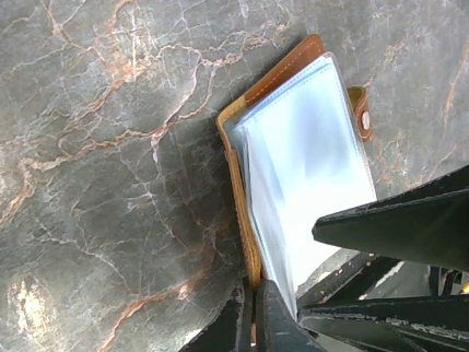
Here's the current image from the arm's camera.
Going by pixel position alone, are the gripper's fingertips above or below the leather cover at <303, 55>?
Below
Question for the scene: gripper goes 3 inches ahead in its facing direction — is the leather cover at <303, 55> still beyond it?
Yes
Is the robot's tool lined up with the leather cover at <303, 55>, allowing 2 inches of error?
Yes
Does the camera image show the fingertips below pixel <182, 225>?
Yes
